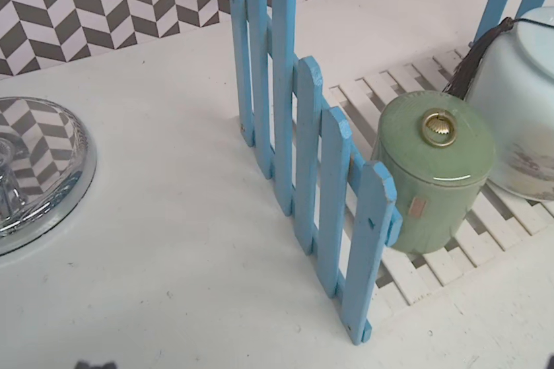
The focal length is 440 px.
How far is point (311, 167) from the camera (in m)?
0.28
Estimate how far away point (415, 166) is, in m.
0.29
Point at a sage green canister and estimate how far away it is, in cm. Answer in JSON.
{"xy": [432, 179], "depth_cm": 29.0}
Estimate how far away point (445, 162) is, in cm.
29.5
